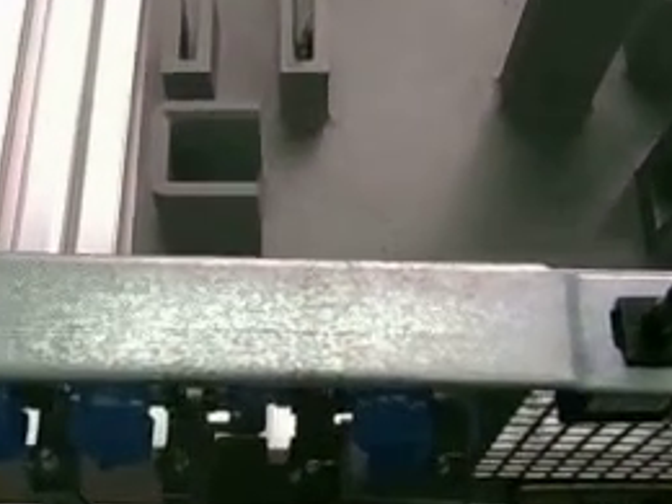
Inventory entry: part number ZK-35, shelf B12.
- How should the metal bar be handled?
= Carefully, avoiding its edges.
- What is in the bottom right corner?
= It is a dark mesh or grid.
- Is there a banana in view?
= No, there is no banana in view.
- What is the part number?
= The part number is ZK-35.
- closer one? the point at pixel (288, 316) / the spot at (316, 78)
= point at pixel (288, 316)
